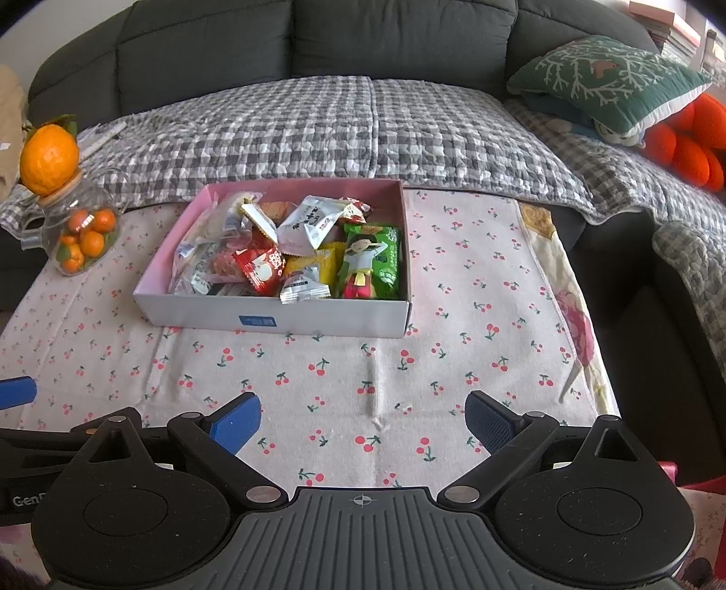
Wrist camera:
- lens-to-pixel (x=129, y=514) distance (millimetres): 42
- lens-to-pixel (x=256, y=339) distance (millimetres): 282
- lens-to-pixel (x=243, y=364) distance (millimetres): 267
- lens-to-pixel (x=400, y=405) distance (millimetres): 245
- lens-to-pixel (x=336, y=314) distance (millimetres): 264
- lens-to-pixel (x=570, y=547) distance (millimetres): 37
